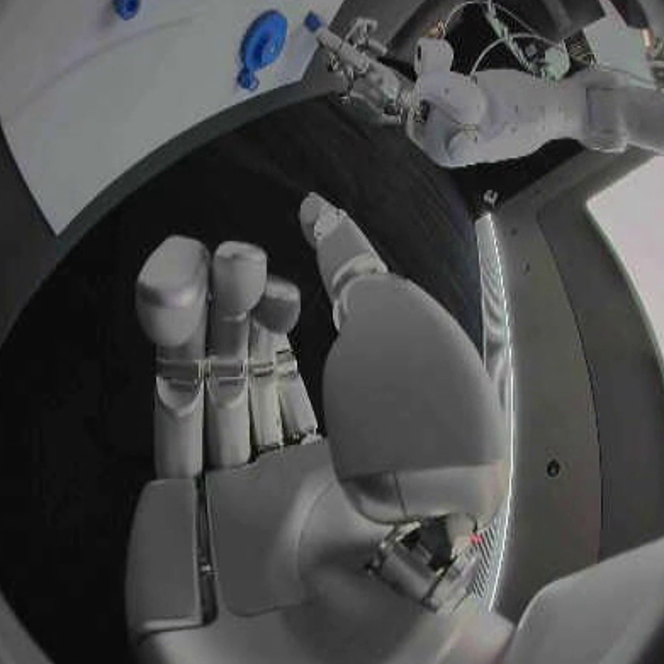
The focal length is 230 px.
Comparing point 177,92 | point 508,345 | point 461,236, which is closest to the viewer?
point 177,92

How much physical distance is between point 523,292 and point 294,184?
179.2cm

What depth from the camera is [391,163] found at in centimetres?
136.8

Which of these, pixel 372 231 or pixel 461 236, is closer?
pixel 372 231

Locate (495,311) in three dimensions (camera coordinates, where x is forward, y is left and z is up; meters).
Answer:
(1.603, -1.336, 0.110)

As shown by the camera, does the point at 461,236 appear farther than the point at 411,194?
Yes

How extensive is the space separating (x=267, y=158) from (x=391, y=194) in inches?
31.54

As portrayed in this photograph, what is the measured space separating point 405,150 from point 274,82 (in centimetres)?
172.3

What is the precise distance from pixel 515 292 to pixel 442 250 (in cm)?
71.2

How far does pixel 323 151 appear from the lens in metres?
0.993

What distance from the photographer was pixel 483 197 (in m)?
2.264

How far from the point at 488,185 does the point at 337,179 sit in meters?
2.291

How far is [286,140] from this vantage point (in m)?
0.862

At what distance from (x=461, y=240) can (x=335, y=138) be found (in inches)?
56.44

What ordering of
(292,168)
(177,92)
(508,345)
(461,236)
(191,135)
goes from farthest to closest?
(461,236) → (508,345) → (292,168) → (191,135) → (177,92)

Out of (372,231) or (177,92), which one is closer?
(177,92)

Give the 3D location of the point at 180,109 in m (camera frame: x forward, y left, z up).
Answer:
(0.148, 0.146, 0.171)

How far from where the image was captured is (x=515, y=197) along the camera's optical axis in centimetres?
197.4

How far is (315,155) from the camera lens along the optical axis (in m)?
0.954

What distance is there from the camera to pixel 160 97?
117mm

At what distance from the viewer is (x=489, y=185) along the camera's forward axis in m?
2.123

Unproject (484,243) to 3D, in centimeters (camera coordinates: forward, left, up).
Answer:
(208.5, -166.4, 73.0)

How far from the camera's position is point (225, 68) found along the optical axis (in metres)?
0.152
